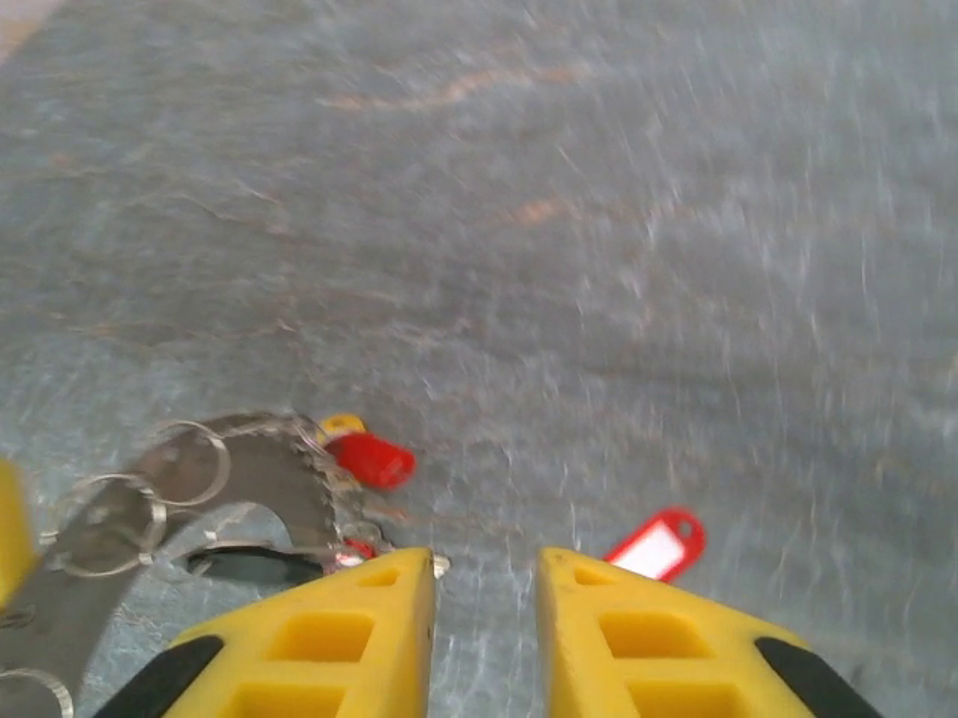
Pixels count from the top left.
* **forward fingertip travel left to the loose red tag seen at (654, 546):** 10.5 cm
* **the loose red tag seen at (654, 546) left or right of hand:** right
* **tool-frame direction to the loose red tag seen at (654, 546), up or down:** down
